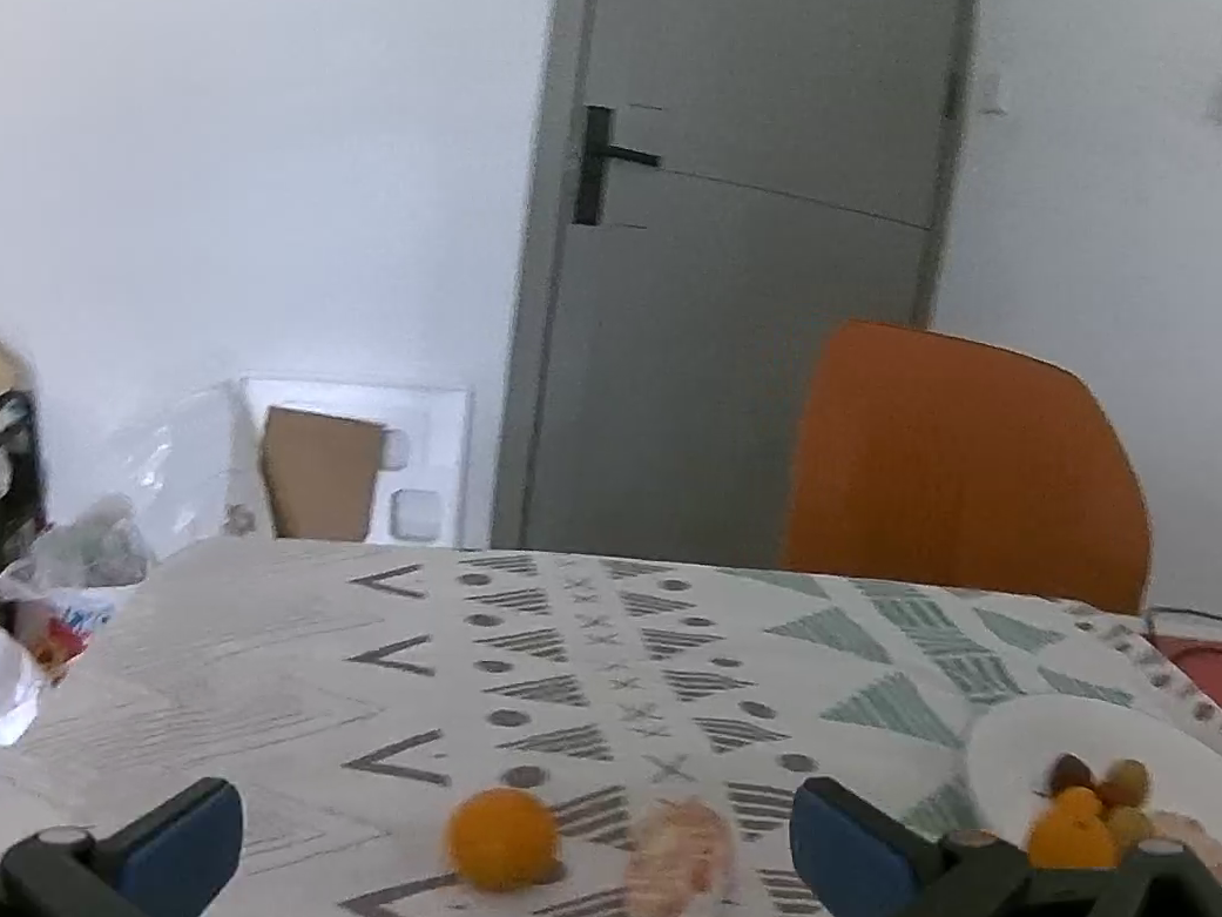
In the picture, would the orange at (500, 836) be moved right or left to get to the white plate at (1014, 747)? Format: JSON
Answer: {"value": "right"}
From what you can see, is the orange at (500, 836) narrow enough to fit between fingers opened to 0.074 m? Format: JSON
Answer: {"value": true}
